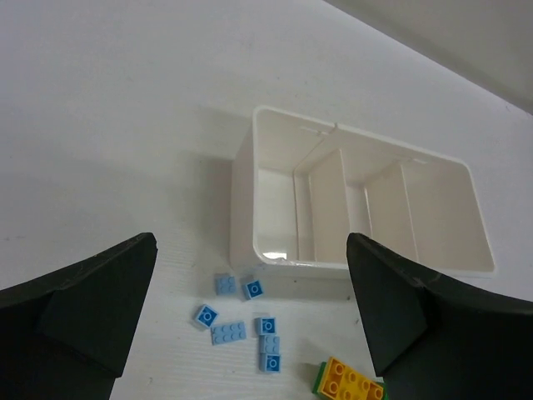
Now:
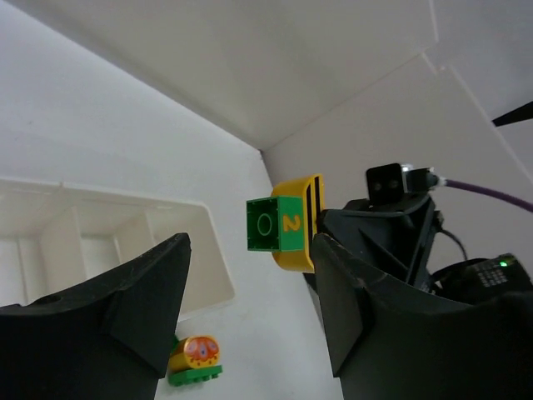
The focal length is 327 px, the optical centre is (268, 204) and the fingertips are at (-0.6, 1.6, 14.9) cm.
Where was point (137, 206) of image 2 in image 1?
[394, 156]
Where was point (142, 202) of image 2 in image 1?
[401, 152]
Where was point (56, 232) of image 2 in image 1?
[323, 173]
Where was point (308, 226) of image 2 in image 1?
out of view
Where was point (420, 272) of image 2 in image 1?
out of view
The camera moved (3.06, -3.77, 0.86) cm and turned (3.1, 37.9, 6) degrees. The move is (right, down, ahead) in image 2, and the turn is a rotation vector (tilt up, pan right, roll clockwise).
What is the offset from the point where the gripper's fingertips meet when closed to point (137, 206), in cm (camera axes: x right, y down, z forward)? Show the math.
In image 1: (394, 156)
Lens distortion: small
With the camera's turn undone = (394, 156) rotated by (-3.1, -37.9, -6) degrees = (165, 174)
Shift in y = 174 - 206 = -32 px
Pixels from centre = 174 - 204 = -30 px
Depth = (focal length * move down - pixels from centre * move ahead) / shift = (327 * (-3.77) - (-30) * 0.86) / (-32) = (-1232.79 - (-25.8)) / (-32) = -1206.99 / (-32) = 37.7 cm
Right of the camera = (x - centre x) * depth / focal length = (137 - 268) * 37.7 / 327 = -15.1 cm
Down from the camera = (y - centre y) * depth / focal length = (206 - 204) * 37.7 / 327 = 0.2 cm
Offset = (right, down, depth) - fingertips = (-15.1, 0.2, 37.7) - (-0.6, 1.6, 14.9) = (-14.5, -1.4, 22.8) cm
Is that point where the fingertips would close? no
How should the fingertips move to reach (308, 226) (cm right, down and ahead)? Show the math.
In image 1: out of view, so can't triangulate
Depth by eye: about 19.3 cm
Right of the camera = (x - centre x) * depth / focal length = (308 - 268) * 19.3 / 327 = 2.4 cm
Down from the camera = (y - centre y) * depth / focal length = (226 - 204) * 19.3 / 327 = 1.3 cm
Offset = (right, down, depth) - fingertips = (2.4, 1.3, 19.3) - (-0.6, 1.6, 14.9) = (3.0, -0.3, 4.4) cm
Is that point where the fingertips would close? no
